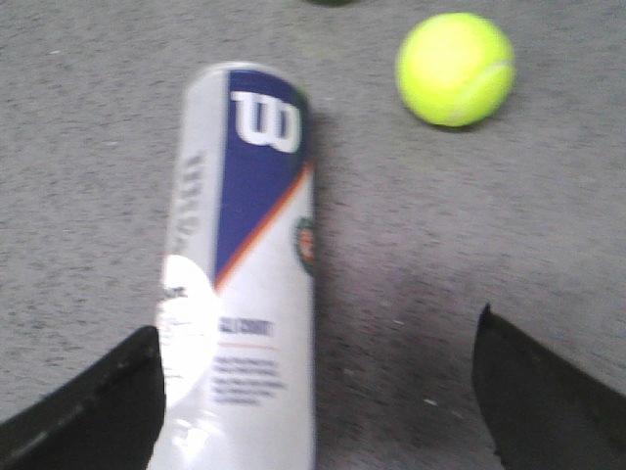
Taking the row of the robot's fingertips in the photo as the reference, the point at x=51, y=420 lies below it.
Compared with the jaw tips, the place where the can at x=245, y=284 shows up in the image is higher.
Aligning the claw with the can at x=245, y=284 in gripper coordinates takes 1.3 in to the left and 1.2 in down.
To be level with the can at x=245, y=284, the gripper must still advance 3.7 in.
